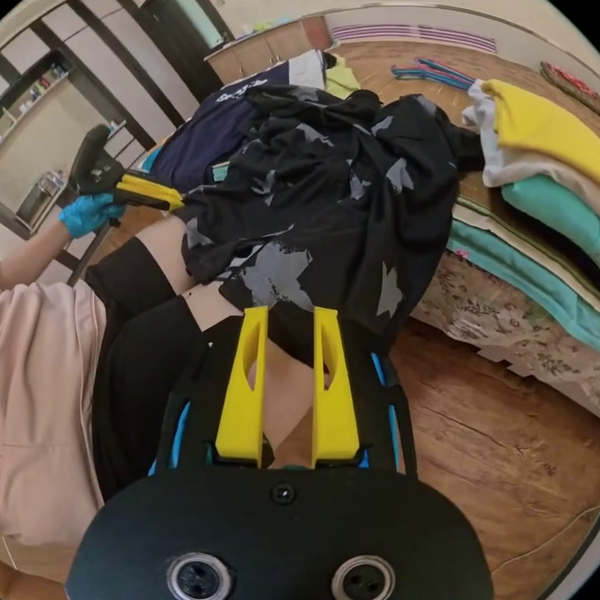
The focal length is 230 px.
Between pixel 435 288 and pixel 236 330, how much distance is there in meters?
0.39

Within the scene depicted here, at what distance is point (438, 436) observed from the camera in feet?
1.74

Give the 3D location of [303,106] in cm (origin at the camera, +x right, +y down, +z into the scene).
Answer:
(1.5, -36.7, 35.2)

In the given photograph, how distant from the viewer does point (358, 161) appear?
0.28 m

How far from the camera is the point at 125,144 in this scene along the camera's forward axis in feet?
6.00

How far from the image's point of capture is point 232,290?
0.20m

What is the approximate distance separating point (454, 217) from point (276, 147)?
292 mm

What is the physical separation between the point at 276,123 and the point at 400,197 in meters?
0.30

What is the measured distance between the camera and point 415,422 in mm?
574

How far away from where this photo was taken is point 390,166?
0.25m

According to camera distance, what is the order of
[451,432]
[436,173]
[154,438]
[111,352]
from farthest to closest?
[451,432] → [436,173] → [111,352] → [154,438]

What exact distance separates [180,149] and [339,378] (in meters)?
0.76

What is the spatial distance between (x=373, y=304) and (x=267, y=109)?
47.6cm

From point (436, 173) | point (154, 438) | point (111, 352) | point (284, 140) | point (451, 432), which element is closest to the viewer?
point (154, 438)

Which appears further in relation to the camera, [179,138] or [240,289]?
[179,138]

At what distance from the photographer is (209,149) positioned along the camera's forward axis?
0.47 metres

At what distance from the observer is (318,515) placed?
0.122ft

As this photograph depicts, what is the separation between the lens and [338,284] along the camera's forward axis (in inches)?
7.79

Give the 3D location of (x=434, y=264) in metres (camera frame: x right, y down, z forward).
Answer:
(0.160, -0.044, 0.250)

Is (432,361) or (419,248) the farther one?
(432,361)

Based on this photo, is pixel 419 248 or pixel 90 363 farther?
pixel 419 248

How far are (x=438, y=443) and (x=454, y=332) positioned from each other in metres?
0.38

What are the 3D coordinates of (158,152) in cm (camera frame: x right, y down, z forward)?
(-49.6, -54.6, 63.7)
